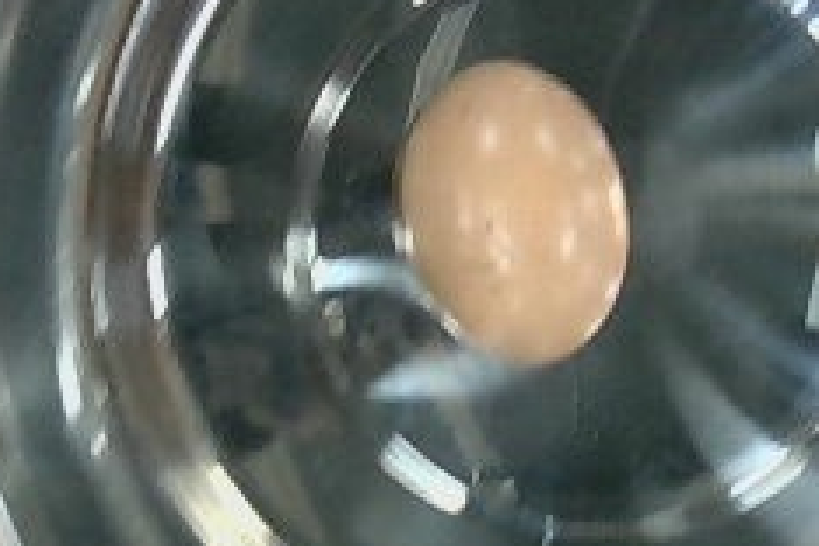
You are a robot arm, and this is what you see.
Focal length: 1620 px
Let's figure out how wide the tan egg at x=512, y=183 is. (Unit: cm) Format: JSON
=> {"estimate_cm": 4.5}
